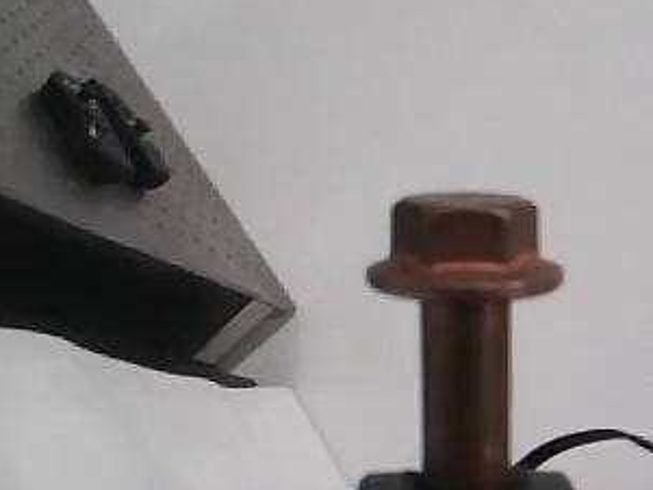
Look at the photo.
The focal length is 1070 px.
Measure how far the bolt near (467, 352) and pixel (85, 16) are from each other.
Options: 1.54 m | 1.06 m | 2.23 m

1.06 m

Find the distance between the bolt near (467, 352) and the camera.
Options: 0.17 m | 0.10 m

0.10 m

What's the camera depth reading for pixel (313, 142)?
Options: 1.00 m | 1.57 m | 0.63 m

1.00 m

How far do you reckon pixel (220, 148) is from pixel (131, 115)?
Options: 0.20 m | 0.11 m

0.20 m

